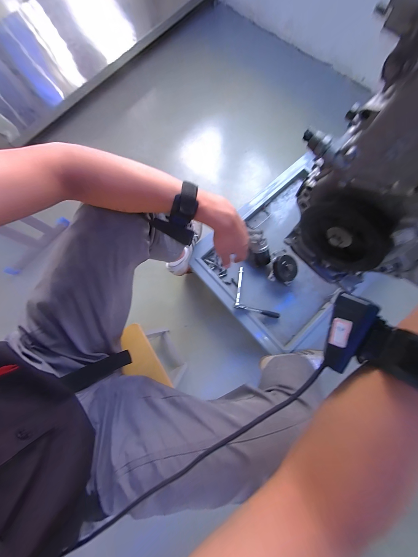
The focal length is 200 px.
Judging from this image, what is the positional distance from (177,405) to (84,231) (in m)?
0.335

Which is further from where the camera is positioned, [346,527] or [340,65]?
[340,65]

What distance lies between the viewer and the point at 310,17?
51.11 inches

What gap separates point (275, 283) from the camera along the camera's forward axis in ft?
2.741

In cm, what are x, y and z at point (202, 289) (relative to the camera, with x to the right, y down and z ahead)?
(-3.4, 5.7, 99.7)

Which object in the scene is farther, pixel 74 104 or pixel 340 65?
pixel 340 65

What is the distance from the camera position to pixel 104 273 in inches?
13.40

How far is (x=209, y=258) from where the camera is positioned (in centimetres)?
85.1

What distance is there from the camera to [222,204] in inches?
12.34

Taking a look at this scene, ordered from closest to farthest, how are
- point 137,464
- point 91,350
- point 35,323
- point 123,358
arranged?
point 137,464 → point 35,323 → point 91,350 → point 123,358

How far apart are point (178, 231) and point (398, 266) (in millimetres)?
372

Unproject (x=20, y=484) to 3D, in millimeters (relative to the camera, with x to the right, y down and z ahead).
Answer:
(-158, 174, 167)

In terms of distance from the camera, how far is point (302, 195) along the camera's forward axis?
40.0 centimetres

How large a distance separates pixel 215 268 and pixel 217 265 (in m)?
0.014

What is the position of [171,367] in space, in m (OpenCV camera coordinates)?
(-0.158, 0.379, 0.842)

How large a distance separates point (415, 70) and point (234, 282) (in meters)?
0.691

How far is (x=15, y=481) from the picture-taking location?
0.166m

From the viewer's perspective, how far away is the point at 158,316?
0.972 metres

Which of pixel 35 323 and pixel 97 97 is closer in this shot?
pixel 35 323

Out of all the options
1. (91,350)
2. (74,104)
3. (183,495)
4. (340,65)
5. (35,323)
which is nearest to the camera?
(183,495)

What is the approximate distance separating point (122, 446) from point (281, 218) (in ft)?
3.017

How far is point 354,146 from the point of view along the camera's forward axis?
24.1 cm

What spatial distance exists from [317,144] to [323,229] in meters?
0.145
